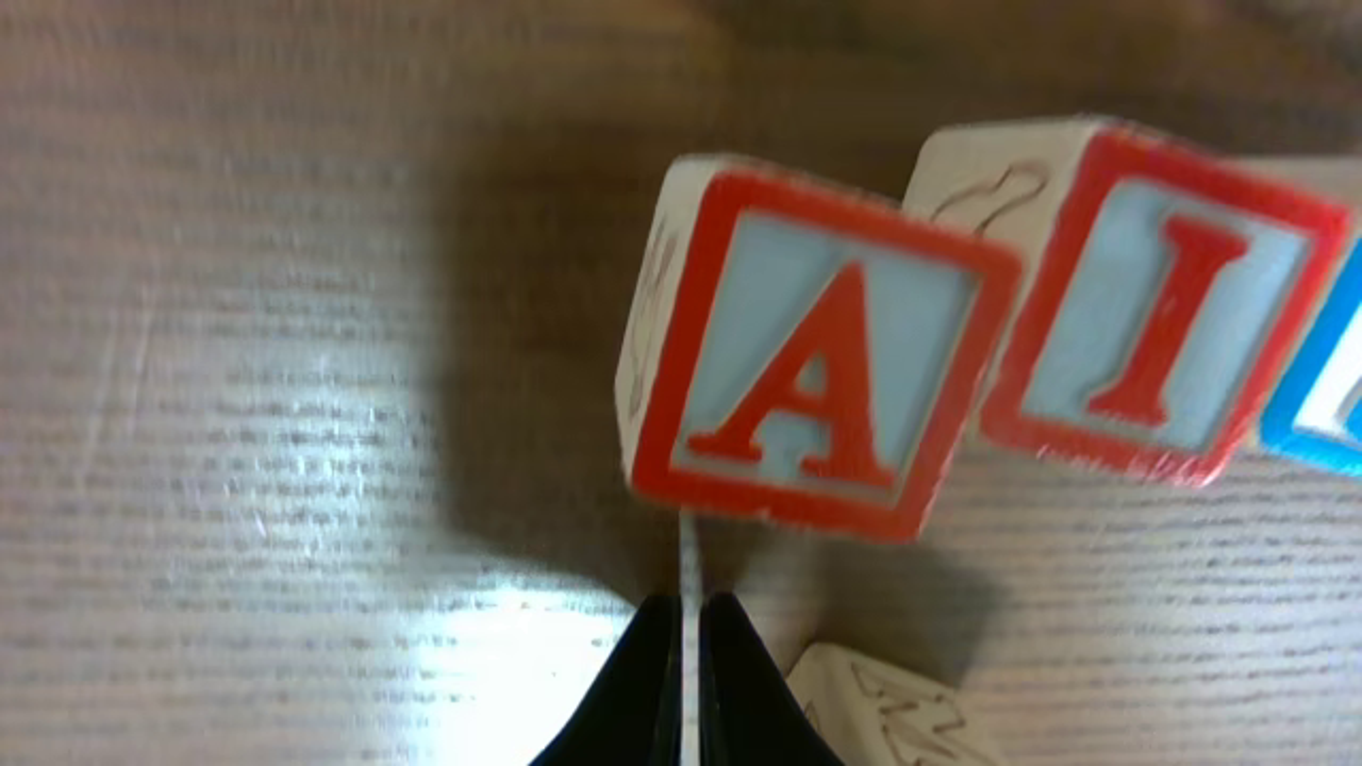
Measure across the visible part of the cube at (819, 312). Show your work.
Actual size ≈ 3.0 cm
Edge pixels: (767, 517), (850, 192)
Size in pixels = √((850 − 767)² + (517 − 192)²) = 335 px
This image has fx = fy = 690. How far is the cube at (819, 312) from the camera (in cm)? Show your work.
Distance from the camera = focal length × actual size / size in pixels = 690 × 3.0 / 335 = 6.2 cm
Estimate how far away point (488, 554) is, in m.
0.096
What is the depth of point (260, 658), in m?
0.096
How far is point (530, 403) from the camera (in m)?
0.089
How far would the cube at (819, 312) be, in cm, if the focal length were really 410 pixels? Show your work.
Distance from the camera = focal length × actual size / size in pixels = 410 × 3.0 / 335 = 3.7 cm
